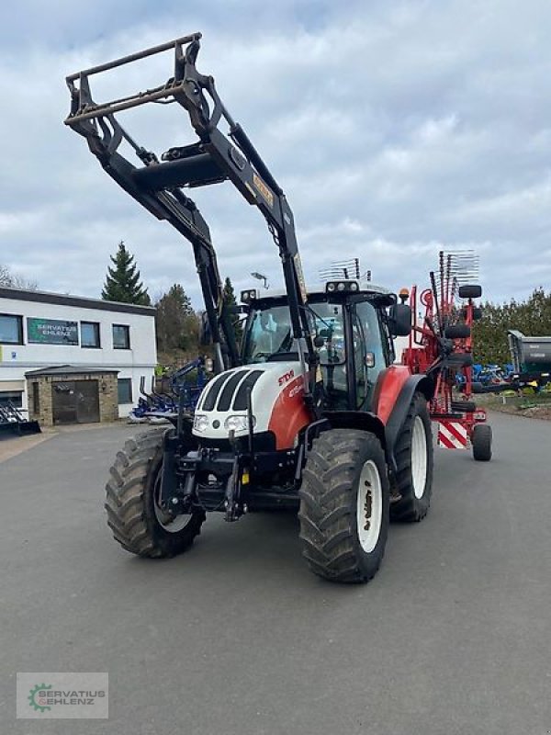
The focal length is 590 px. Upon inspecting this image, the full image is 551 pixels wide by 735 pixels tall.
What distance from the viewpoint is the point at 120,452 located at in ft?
17.1

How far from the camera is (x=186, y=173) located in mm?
4516

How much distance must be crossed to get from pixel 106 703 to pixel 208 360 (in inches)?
136

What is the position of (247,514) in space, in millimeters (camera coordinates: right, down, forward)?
(-319, 1677, 6719)

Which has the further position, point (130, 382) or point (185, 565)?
point (130, 382)

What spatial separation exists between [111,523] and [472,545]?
3266mm

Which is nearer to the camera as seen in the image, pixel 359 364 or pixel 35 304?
pixel 359 364

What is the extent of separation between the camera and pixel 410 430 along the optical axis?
20.3 feet

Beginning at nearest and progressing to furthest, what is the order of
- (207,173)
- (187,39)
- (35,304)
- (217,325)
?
(187,39) → (207,173) → (217,325) → (35,304)

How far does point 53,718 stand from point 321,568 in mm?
1979

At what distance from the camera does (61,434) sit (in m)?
20.8

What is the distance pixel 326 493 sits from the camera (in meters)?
4.23

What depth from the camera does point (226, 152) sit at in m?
4.16

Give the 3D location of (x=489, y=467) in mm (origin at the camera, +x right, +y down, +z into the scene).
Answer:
(3542, 1653, 9797)

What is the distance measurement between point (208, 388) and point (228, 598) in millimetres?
1731

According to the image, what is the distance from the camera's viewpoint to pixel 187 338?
53031mm

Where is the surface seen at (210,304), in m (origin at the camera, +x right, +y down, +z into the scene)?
(-0.62, -0.60, 5.68)

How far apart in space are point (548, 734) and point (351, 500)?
186 centimetres

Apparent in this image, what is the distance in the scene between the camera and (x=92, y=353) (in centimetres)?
2727

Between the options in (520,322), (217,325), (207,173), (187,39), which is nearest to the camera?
(187,39)

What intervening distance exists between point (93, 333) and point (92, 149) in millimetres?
24436

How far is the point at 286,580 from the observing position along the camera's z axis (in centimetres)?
469

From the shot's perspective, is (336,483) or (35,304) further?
(35,304)
